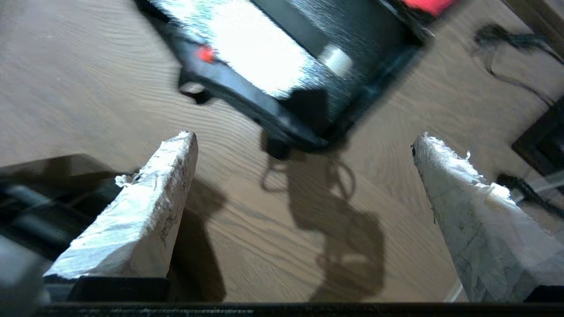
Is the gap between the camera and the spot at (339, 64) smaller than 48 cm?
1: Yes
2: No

1

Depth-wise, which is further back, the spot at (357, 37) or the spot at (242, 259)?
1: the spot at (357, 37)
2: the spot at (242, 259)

2

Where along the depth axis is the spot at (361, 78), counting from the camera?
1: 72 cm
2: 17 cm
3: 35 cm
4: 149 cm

3

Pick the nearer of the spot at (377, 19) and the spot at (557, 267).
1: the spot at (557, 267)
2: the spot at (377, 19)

1

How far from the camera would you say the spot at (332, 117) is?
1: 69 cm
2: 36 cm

2

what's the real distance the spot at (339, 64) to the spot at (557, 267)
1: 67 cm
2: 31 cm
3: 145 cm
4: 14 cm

2

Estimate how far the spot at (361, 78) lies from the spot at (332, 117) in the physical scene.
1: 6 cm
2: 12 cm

1

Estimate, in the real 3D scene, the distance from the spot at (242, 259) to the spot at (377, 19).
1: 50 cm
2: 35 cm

1

